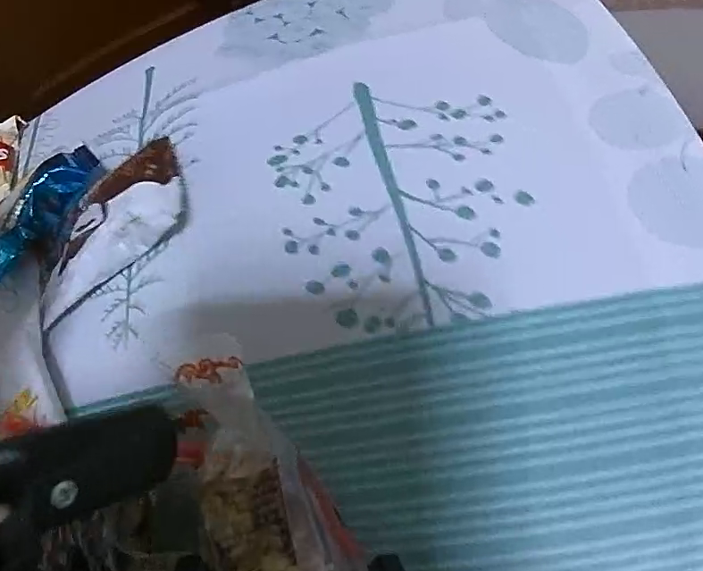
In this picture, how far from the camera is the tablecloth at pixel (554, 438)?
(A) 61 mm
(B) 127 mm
B
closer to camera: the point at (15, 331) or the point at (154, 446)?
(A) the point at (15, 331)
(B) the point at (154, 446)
B
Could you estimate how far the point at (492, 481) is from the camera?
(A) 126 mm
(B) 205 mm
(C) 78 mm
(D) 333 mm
A
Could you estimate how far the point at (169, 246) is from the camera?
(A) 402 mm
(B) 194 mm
B
